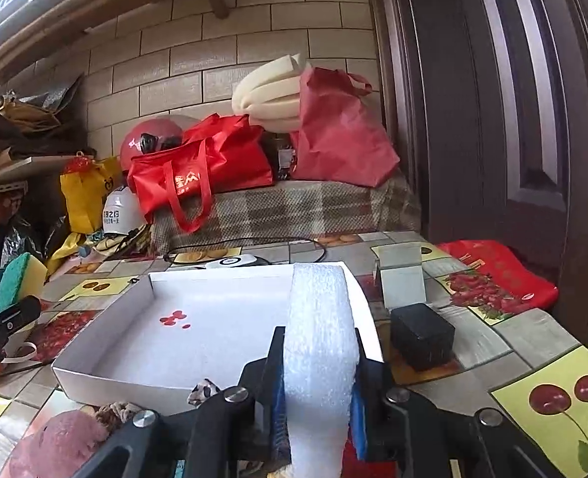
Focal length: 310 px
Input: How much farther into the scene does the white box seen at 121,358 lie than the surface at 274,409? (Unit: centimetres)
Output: 21.4 cm
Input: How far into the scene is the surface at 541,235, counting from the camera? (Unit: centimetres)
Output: 52.0 cm
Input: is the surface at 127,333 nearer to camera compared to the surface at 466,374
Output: no
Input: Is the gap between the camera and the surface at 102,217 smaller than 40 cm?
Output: no
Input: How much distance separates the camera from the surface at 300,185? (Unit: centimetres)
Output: 79.2 cm
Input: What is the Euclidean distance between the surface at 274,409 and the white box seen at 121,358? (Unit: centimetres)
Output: 29.9 cm
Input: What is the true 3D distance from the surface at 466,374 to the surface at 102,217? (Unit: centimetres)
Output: 110.1 cm
